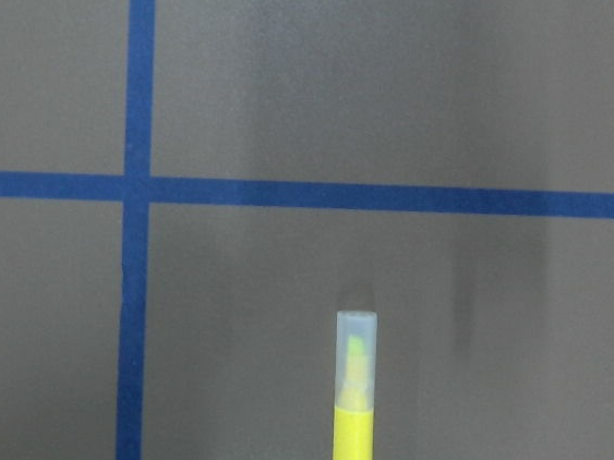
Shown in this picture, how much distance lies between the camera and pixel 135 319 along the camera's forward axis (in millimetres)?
197

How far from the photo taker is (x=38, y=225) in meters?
0.196

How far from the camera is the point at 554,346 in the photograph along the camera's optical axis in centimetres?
20.2

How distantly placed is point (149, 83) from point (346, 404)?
14.5 centimetres

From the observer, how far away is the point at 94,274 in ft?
0.644

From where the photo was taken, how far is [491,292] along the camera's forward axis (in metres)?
0.201

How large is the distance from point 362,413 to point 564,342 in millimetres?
87

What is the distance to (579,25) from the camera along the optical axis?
0.659 ft

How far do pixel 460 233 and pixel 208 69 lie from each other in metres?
0.118

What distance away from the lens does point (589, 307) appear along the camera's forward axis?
0.663 feet

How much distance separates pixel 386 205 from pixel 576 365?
10.1 cm

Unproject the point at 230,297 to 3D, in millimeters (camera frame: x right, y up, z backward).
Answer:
(-30, -26, -198)

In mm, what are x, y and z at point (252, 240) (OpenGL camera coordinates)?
(-21, -4, -198)

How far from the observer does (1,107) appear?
19.5 centimetres

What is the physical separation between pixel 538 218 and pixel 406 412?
94 millimetres

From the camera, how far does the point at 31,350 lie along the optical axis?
19.6 centimetres

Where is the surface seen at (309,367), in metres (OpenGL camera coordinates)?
(0.001, -0.055, -0.199)
